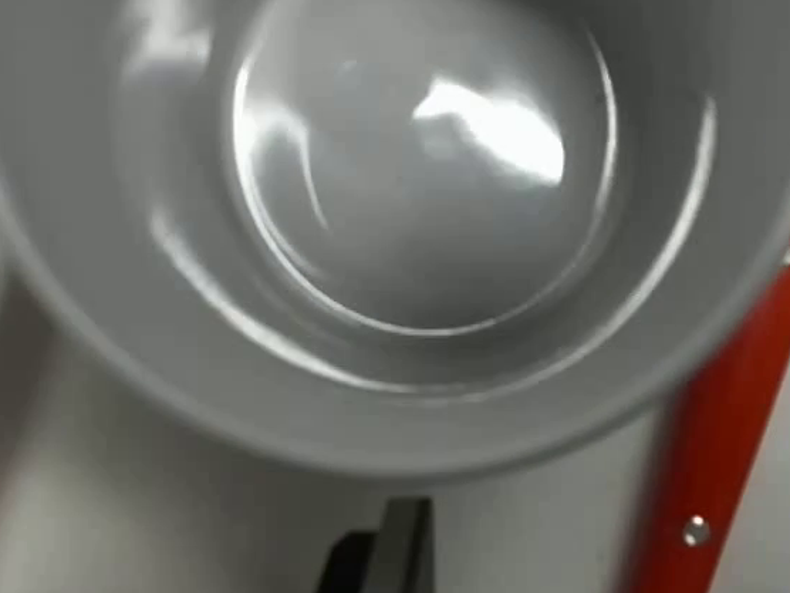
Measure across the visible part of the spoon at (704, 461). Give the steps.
Actual span ≈ 1.6 cm
Opposite edges: (664, 447), (749, 477)
Span in the image = √((749 − 664)² + (477 − 447)²) = 90 px
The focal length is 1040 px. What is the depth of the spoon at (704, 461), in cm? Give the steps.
Distance from the camera = focal length × actual span / span in the image = 1040 × 1.6 / 90 = 18.5 cm
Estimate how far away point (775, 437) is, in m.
0.198
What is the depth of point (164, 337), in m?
0.107
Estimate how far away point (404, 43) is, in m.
0.186
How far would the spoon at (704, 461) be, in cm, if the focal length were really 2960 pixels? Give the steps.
Distance from the camera = focal length × actual span / span in the image = 2960 × 1.6 / 90 = 52.6 cm
